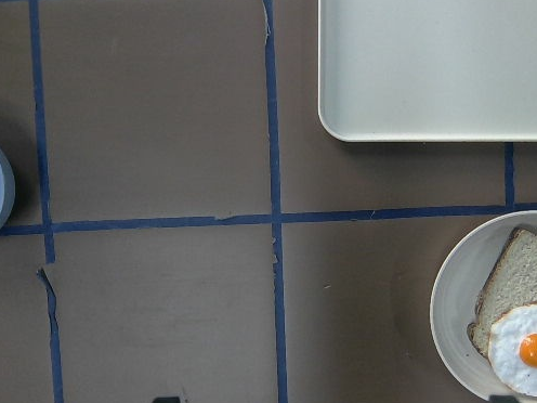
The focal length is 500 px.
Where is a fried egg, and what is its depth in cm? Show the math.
Location: (534, 340)
Edges: (534, 304), (534, 395)
Apparent size = 395 - 304 = 91 px
Actual size ≈ 9.1 cm
Distance from the camera = focal length × actual size / apparent size = 500 × 9.1 / 91 = 50.0 cm
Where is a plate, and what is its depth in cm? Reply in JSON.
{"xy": [465, 271], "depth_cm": 51.2}
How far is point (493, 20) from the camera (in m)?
0.502
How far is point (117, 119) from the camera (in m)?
0.518
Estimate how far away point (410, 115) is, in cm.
51.0
